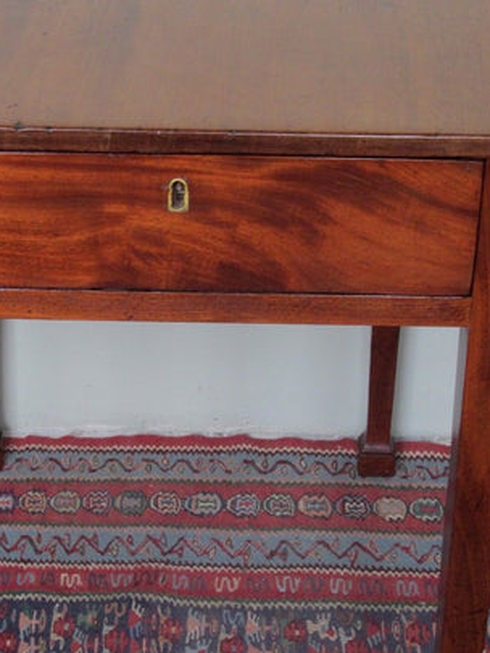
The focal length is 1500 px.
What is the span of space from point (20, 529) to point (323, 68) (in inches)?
39.9

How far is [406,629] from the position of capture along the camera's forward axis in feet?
6.26

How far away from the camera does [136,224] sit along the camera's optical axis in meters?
1.20

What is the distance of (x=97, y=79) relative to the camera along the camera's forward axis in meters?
1.21

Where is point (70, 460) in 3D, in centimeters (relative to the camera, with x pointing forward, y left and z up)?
(218, 25, -19)

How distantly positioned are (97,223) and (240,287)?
13 centimetres

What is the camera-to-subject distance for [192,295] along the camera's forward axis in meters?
1.23

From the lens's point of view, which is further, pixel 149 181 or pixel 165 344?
pixel 165 344

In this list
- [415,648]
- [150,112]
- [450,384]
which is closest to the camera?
[150,112]

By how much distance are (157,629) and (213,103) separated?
90 cm

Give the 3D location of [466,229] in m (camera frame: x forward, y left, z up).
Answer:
(1.20, -0.17, 0.08)

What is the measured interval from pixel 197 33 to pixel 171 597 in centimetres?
89

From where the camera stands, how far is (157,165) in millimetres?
1167

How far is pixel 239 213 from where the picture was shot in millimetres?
1193

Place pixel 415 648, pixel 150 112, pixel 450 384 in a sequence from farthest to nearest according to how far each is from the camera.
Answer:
1. pixel 450 384
2. pixel 415 648
3. pixel 150 112

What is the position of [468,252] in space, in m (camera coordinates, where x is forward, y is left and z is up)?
(1.21, -0.18, 0.06)

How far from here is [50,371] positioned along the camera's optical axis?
2.19m

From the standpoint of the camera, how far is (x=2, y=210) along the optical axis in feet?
3.91

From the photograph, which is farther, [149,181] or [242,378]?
[242,378]

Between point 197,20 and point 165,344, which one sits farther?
point 165,344

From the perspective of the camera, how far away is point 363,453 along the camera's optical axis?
84.8 inches

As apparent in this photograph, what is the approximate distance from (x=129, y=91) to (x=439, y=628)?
0.60 metres

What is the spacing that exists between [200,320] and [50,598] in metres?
0.79
